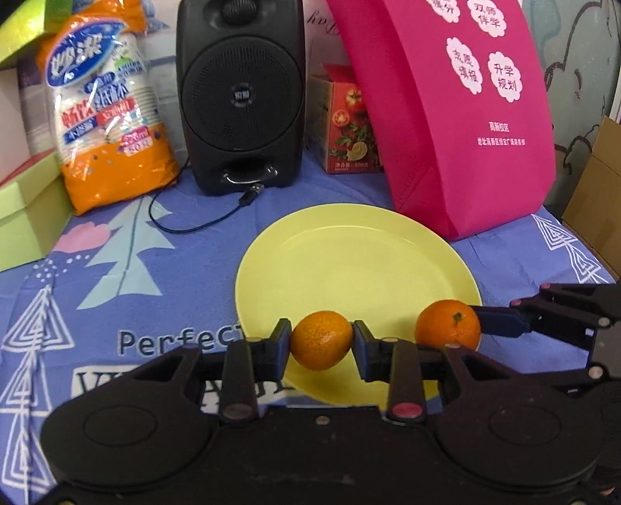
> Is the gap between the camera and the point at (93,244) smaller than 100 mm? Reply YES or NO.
NO
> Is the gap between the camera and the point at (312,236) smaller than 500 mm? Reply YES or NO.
YES
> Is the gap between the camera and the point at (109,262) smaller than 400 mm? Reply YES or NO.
YES
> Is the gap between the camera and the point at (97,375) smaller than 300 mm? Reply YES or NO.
YES
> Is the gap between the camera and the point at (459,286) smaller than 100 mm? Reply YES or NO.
NO
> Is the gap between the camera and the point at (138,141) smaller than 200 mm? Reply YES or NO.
NO
